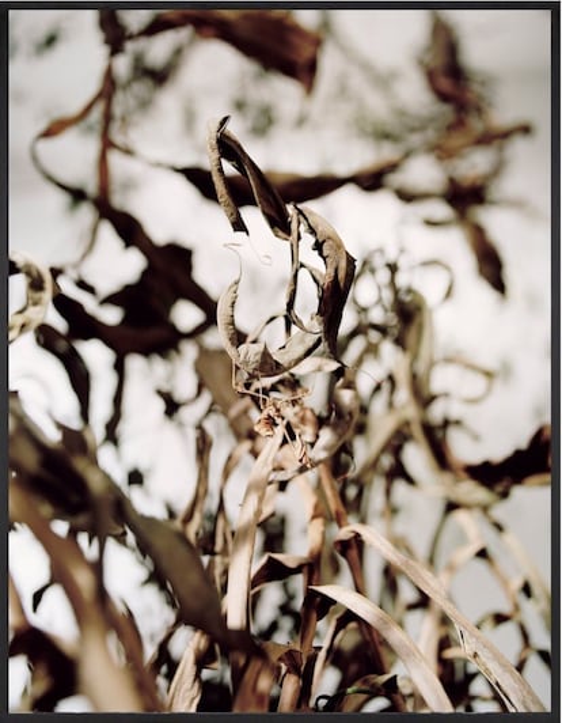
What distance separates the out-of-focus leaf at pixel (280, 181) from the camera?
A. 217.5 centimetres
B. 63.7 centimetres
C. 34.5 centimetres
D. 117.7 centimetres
B
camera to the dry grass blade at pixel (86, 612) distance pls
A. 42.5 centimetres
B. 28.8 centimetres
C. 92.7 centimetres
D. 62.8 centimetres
D
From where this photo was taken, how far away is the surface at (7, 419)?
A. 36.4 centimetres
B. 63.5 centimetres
B
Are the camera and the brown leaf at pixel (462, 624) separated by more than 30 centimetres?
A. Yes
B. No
A
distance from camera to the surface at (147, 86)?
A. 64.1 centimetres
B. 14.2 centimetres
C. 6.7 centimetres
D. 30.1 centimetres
A
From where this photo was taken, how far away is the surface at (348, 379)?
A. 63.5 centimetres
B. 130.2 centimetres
A
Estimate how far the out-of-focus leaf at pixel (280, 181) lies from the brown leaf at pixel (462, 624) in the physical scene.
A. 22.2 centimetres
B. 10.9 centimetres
A
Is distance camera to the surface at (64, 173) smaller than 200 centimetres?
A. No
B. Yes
B
